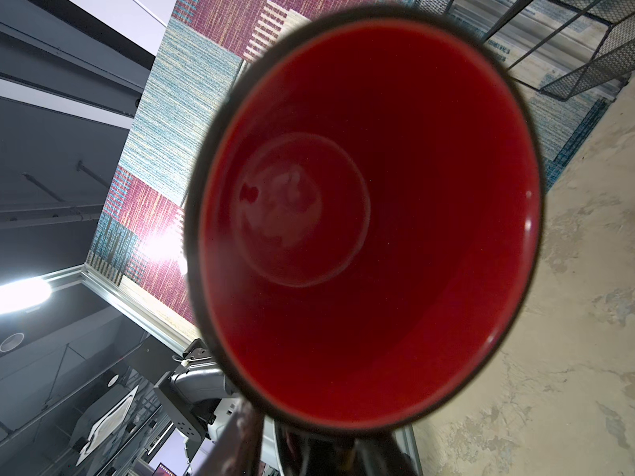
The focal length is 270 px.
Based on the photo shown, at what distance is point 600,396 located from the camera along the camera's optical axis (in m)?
0.287

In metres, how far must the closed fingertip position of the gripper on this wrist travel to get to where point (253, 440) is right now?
0.027

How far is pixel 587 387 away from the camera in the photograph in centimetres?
30.1

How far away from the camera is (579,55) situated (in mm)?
524

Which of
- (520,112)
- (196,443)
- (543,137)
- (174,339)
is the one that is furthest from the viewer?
(174,339)

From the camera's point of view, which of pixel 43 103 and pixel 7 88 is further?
pixel 43 103

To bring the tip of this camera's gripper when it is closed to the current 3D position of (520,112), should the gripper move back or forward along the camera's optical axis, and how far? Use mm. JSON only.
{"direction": "back", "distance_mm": 31}

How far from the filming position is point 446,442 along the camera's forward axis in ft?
1.429

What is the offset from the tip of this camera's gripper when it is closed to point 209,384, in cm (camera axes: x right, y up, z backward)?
(-14.9, -14.7, -28.3)

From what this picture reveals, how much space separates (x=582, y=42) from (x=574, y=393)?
0.568m

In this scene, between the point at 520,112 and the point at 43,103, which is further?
the point at 43,103

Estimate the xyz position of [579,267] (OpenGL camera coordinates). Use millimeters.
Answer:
(358, -37, -385)

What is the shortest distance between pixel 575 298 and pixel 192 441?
599mm

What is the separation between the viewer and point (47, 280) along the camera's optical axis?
2.182ft

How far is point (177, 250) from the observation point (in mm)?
744

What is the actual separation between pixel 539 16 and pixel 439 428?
2.362ft

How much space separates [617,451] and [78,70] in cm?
308.7

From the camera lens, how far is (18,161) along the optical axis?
2.032 meters

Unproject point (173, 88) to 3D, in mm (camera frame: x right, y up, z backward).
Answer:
(-376, 366, -676)

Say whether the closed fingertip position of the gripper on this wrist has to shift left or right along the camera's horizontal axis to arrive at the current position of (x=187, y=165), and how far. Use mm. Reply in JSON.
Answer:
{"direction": "left", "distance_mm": 346}

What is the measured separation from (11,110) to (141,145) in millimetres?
2207

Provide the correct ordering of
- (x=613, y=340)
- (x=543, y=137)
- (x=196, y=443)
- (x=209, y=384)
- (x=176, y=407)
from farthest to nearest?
(x=543, y=137) > (x=196, y=443) > (x=176, y=407) > (x=209, y=384) > (x=613, y=340)

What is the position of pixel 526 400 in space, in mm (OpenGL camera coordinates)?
(263, -192, -354)

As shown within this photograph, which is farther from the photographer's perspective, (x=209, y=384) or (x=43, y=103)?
(x=43, y=103)

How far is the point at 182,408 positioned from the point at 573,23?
90.2 cm

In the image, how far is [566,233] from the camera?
436mm

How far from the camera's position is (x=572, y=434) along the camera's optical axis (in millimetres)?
291
